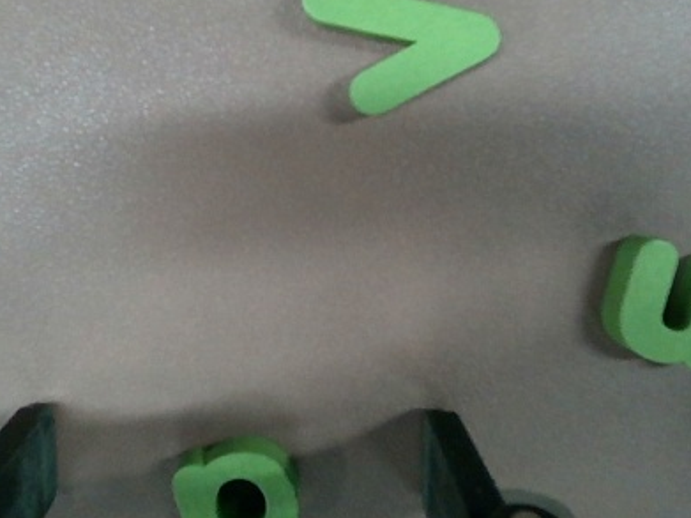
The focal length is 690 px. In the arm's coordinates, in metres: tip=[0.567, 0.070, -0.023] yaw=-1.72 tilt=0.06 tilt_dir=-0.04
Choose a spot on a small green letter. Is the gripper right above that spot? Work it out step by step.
Small green letter: at (235, 487)
Going straight down, the gripper lands at: (240, 448)
Offset right in the picture ~ 0.000 m
Offset up in the picture ~ -0.001 m
Picture right, in the arm's axes = (cos(yaw), sin(yaw)) = (cos(-1.72), sin(-1.72)) = (-0.149, -0.989)
Picture up, in the arm's axes = (-sin(yaw), cos(yaw)) = (0.989, -0.149)
Move = offset right * picture right + offset up * picture up = 0.000 * (-0.149, -0.989) + (-0.001) * (0.989, -0.149) = (-0.001, 0.000) m
New position = tip + move = (0.567, 0.070) + (-0.001, 0.000) = (0.566, 0.070) m
Distance to move = sqrt((-0.001)**2 + 0.000**2) = 0.001 m
Lined up (within 0.02 m)? 0.001 < 0.02, so yes
